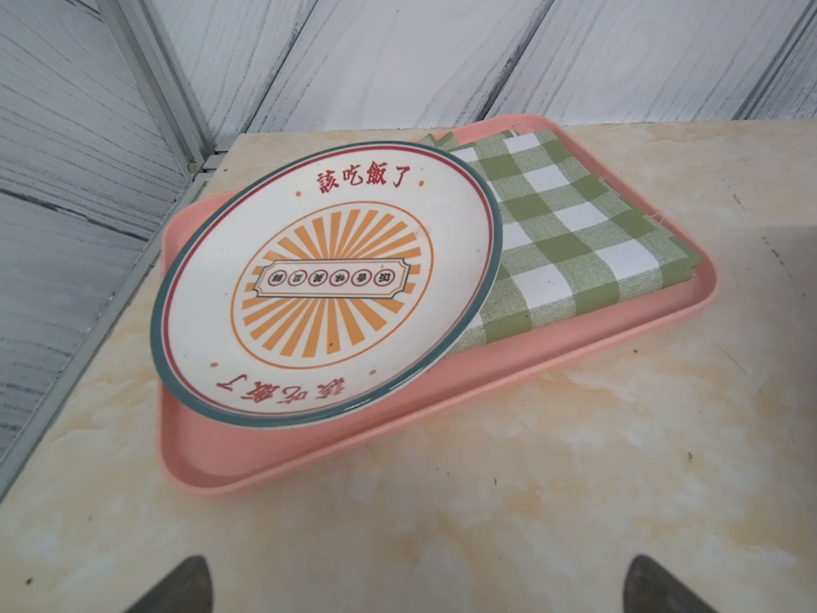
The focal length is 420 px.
Right now, the pink tray located at (218, 458) is 13 centimetres from the gripper tips.
